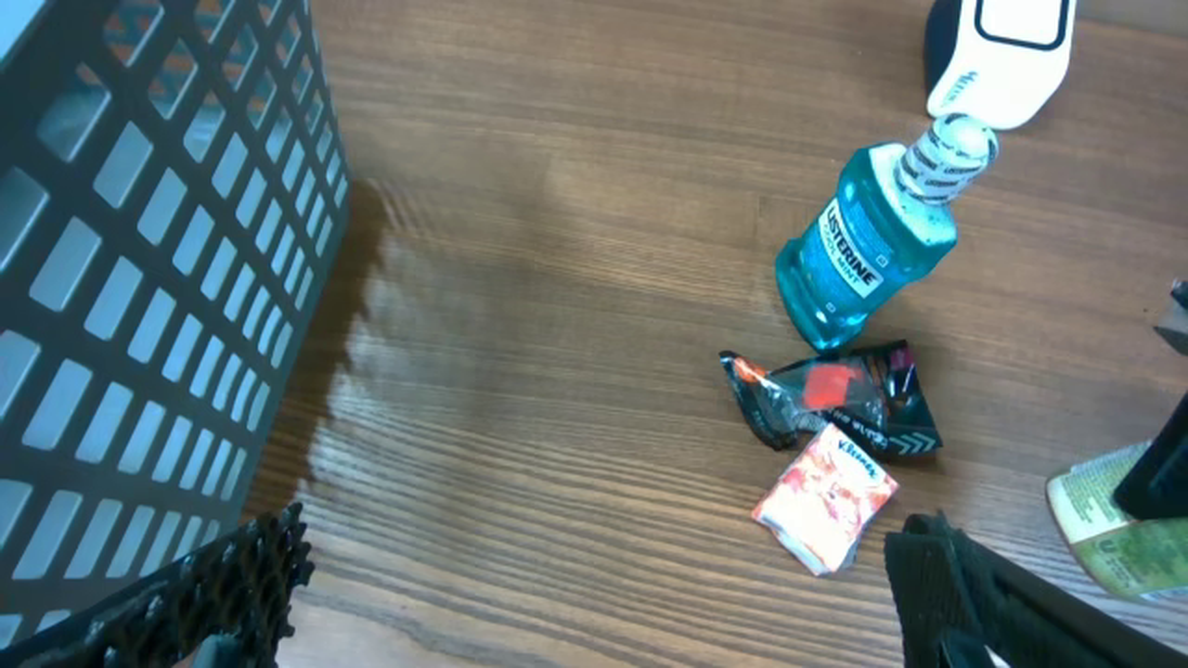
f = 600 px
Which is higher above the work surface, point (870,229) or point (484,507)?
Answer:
point (870,229)
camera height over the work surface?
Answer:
375 millimeters
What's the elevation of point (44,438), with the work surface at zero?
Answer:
187 millimeters
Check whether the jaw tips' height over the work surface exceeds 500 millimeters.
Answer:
no
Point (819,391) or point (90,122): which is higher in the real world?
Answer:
point (90,122)
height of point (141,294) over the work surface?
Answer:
179 millimeters
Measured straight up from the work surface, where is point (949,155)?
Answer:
172 millimeters
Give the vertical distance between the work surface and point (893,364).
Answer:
17 millimeters
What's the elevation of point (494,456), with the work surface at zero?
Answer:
0 millimeters
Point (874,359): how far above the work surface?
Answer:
16 millimeters
